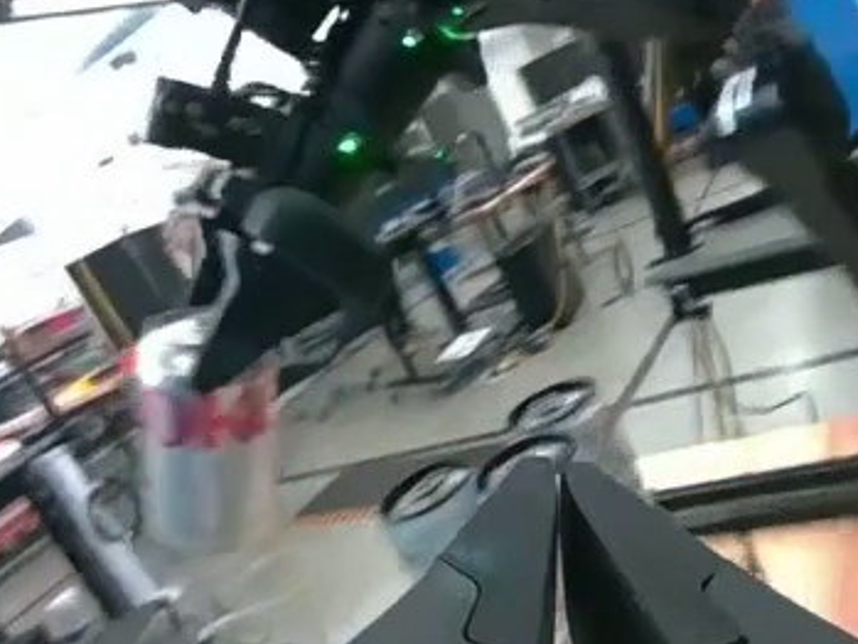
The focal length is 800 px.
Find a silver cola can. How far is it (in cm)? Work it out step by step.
Position in the image: (207, 431)
Opposite edges: (140, 438), (276, 433)
Size in pixels = √((276 − 140)² + (438 − 433)²) = 136 px
Real size ≈ 6.4 cm
Distance = focal length × real size ÷ size in pixels = 800 × 6.4 ÷ 136 = 37.6 cm
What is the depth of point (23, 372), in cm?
320.8
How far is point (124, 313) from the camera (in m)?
4.595
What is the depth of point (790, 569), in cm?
68.7
